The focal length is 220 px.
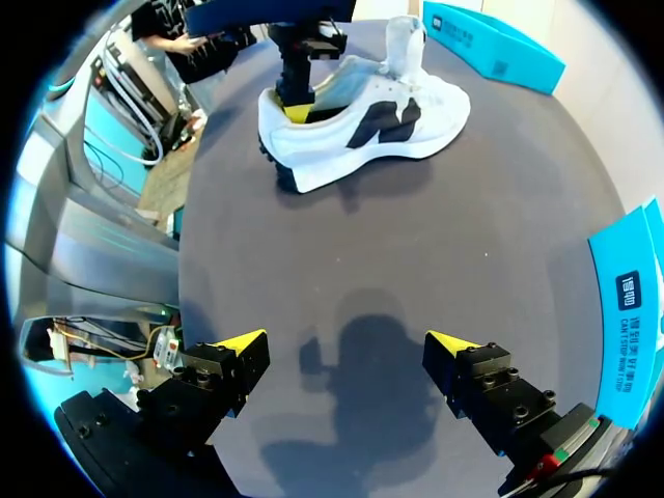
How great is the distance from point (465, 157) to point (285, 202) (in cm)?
24.8

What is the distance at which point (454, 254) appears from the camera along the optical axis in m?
0.216

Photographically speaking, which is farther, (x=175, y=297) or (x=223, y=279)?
(x=175, y=297)

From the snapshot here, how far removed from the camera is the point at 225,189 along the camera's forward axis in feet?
0.911

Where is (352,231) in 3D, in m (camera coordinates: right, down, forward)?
(0.006, -0.026, 0.236)

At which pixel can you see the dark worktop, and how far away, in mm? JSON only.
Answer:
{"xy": [436, 258], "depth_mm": 218}

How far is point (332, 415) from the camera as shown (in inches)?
7.37

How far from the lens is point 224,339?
0.724 ft

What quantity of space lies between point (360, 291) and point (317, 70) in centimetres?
46.0

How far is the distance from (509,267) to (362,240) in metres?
0.179

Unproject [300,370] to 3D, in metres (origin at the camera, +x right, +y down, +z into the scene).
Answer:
(-0.049, 0.122, 0.204)

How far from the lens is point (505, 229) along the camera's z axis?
8.46 inches

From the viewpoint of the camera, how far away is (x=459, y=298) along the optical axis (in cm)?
20.4

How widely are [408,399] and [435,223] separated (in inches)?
7.61

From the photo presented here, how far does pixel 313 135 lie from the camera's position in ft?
0.629

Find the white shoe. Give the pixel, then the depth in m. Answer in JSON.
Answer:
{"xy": [362, 118], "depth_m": 0.193}

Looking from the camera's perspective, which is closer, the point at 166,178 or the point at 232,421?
the point at 232,421

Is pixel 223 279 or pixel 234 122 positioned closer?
pixel 223 279

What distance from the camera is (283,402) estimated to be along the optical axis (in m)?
0.196
